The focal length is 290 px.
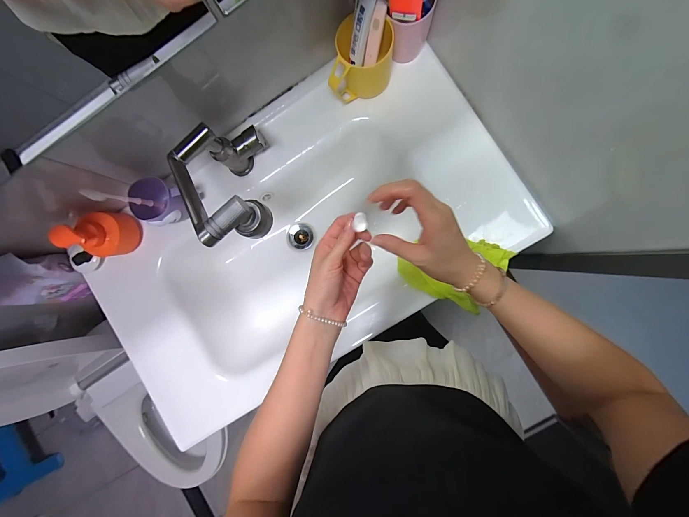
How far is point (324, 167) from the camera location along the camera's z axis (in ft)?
1.972

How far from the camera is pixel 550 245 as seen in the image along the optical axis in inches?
22.46

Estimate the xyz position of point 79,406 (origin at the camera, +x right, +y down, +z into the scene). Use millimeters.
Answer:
(-1109, 619, 1223)

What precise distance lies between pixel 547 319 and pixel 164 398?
2.169 ft

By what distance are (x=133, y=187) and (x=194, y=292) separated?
226mm

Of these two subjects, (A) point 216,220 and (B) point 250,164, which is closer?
(A) point 216,220

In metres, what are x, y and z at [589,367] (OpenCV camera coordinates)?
(0.232, 0.103, 0.277)

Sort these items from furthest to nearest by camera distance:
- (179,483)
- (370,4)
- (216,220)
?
(179,483) > (370,4) > (216,220)

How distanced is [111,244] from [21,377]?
0.539 meters

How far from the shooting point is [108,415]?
3.256 feet

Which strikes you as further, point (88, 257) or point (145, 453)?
point (145, 453)

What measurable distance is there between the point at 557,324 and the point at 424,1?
452mm

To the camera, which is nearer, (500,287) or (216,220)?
(500,287)

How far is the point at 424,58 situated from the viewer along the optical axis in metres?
0.526

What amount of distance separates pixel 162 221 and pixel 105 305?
0.240 metres

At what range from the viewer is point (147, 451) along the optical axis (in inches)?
39.06

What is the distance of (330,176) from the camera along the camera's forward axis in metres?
0.621

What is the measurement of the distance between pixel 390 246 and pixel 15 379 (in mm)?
1008

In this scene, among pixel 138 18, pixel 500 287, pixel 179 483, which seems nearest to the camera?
pixel 500 287

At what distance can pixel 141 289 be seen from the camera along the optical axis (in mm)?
581

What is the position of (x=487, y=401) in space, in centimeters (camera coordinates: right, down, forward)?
(18.5, 18.4, 37.7)

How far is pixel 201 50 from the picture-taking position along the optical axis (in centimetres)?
47.8

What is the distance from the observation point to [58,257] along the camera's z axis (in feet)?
1.874
